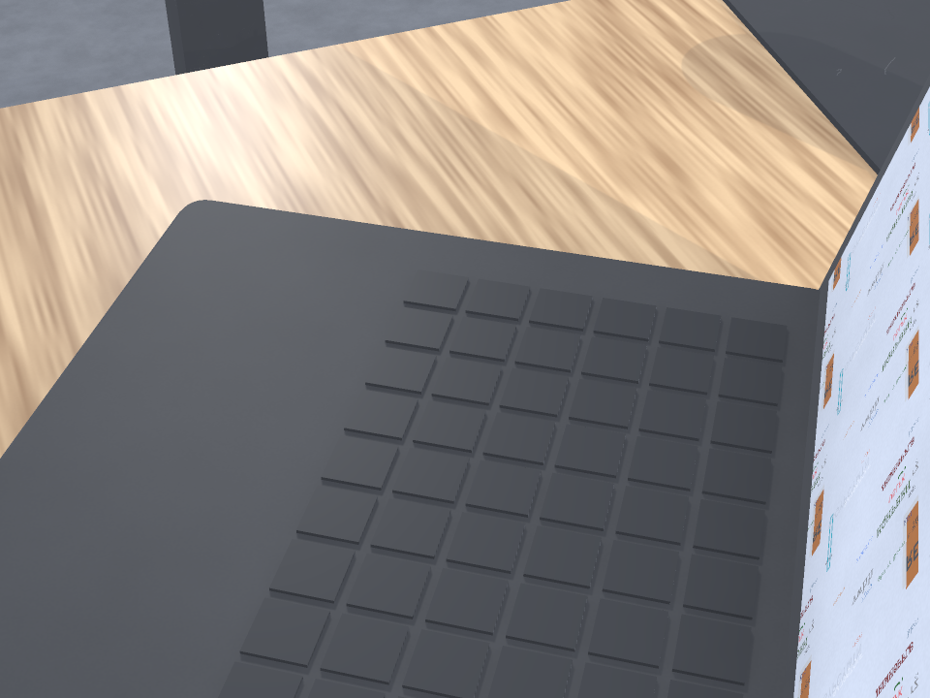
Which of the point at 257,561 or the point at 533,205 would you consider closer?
the point at 257,561

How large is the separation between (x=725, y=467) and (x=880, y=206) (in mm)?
83

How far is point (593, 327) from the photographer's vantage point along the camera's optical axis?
15.99 inches

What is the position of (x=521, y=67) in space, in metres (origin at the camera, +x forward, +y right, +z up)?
(0.551, 0.022, 0.111)

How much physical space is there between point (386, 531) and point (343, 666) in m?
0.041

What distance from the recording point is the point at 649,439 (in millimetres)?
368

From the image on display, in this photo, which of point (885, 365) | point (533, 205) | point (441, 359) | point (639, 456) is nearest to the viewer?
point (885, 365)

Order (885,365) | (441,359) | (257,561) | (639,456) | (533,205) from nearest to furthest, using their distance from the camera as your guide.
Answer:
(885,365) → (257,561) → (639,456) → (441,359) → (533,205)

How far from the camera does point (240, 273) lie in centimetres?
42.6

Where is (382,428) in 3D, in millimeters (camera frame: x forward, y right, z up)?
(371, -22, -21)

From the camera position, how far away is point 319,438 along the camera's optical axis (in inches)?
14.55

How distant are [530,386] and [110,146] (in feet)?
0.678

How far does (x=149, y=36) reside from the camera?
93.22 inches

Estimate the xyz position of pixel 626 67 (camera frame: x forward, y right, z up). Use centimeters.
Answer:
(55.1, 6.4, 11.1)

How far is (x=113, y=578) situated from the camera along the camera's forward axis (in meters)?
0.332

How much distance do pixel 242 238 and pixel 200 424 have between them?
8.6 cm

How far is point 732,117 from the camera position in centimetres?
52.2

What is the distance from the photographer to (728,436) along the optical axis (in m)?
0.369

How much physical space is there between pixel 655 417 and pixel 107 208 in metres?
0.209

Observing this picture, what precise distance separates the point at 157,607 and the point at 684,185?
24.7cm

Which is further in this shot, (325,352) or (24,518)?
(325,352)

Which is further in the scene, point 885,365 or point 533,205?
point 533,205

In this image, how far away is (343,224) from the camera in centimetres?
44.6
